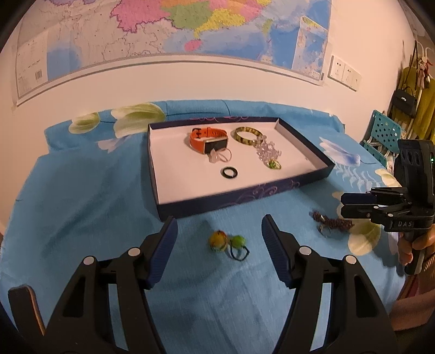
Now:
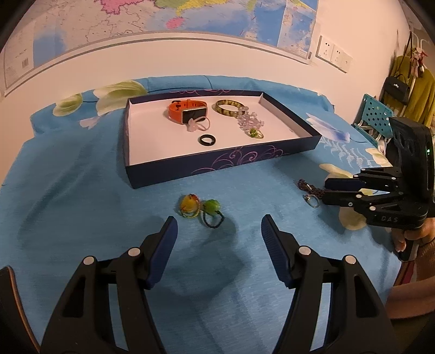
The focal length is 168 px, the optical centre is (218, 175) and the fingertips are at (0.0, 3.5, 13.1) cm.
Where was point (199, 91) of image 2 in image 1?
[218, 119]
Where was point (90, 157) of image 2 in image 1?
[114, 185]
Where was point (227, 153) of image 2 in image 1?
[251, 190]
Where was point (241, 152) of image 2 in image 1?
[263, 188]
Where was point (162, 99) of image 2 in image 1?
[182, 125]
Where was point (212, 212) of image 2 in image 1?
[238, 246]
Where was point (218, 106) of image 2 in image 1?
[237, 133]
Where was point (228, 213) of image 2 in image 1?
[252, 247]
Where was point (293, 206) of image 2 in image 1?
[308, 237]
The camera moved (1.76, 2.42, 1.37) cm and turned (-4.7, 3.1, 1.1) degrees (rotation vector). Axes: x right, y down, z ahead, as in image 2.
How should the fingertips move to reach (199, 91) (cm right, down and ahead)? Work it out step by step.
Same point in image 1: (218, 119)
Lens distortion: too large to triangulate
Depth: about 29.3 cm
Right of the camera: about -3.8 cm
Down from the camera: about -16.1 cm
From the fingertips = (right, down, depth) - fingertips = (-3.8, -16.1, 29.3) - (0.0, 3.5, 13.1) = (-3.8, -19.6, 16.2) cm
Would closing now pinch that exact spot? no
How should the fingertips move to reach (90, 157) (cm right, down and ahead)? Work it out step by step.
Same point in image 1: (114, 185)
Lens distortion: too large to triangulate
Depth: about 17.2 cm
Right of the camera: about -16.9 cm
Down from the camera: about -2.4 cm
From the fingertips = (right, down, depth) - fingertips = (-16.9, -2.4, 17.2) - (0.0, 3.5, 13.1) = (-16.9, -5.9, 4.1) cm
Would closing now pinch that exact spot? no
